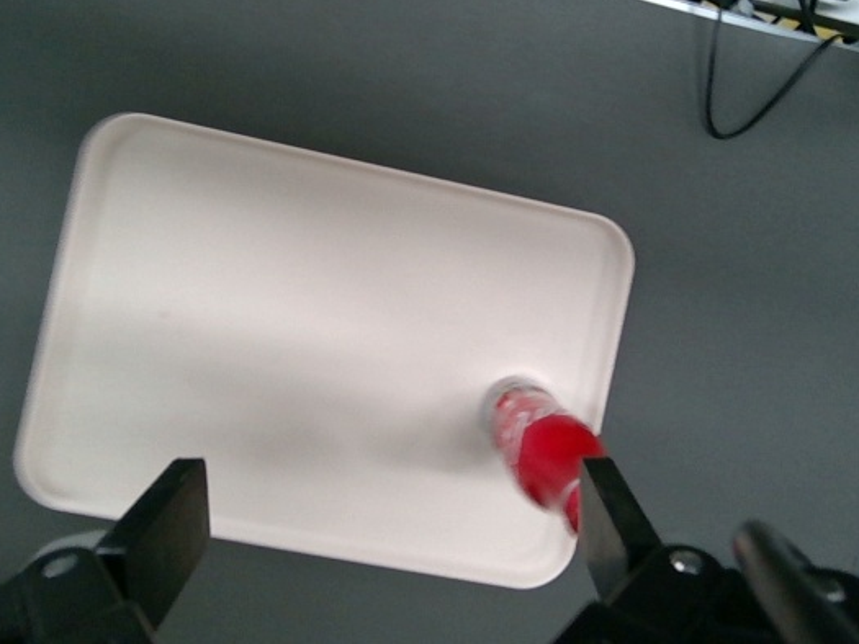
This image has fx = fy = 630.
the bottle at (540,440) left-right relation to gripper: Right.
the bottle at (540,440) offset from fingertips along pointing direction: 17.7 cm.
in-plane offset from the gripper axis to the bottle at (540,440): 7.0 cm to the right / 7.1 cm down.
